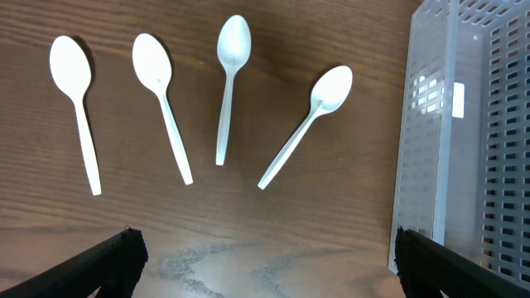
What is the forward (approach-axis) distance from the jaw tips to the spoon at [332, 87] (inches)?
~9.4 in
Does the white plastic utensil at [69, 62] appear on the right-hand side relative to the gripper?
nope
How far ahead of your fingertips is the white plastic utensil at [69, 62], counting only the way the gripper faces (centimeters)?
~22.4 cm
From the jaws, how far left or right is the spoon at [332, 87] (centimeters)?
right 7.5 cm
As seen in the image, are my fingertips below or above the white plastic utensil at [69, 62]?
below
